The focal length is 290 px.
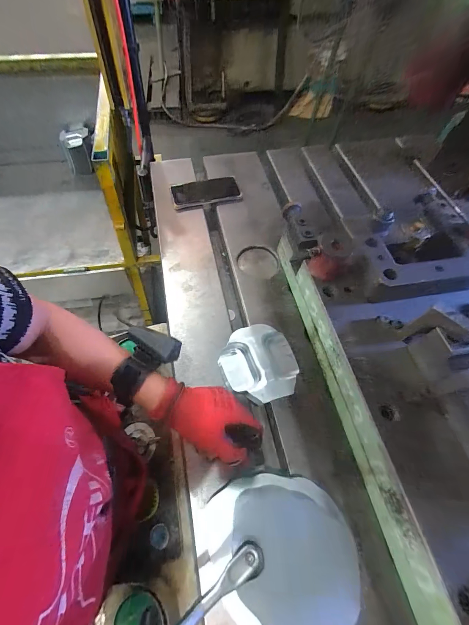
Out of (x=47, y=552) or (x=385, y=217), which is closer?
(x=47, y=552)

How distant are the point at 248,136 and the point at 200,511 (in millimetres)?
2762

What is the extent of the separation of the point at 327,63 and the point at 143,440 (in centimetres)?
245.9

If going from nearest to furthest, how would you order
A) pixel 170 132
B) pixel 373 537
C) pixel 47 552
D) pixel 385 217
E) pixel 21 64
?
pixel 47 552, pixel 373 537, pixel 385 217, pixel 21 64, pixel 170 132

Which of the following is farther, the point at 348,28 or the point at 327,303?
the point at 348,28

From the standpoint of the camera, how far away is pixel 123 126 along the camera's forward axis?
73.7 centimetres

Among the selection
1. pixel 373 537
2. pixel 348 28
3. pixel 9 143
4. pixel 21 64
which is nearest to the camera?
pixel 373 537

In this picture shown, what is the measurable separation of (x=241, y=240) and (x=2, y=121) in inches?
47.64

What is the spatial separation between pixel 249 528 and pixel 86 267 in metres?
0.897

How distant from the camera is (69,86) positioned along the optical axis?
0.948m

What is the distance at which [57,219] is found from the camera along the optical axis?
3.367 ft

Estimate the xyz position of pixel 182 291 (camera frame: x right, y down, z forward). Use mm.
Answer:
(-104, -43, 553)

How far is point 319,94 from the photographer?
2.119 metres

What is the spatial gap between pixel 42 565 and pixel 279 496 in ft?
0.903

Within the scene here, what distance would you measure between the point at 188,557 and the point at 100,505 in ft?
0.928

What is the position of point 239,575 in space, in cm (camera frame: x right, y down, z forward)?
(0.1, 24.3, 28.4)

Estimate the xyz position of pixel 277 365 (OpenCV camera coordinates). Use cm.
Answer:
(6.2, 7.9, 46.3)

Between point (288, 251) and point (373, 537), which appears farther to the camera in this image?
point (288, 251)

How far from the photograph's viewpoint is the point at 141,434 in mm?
498

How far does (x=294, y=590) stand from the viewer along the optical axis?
0.300 m

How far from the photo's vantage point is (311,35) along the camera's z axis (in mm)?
1766

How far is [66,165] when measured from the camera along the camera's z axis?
1.133 metres

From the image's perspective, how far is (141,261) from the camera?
992 mm
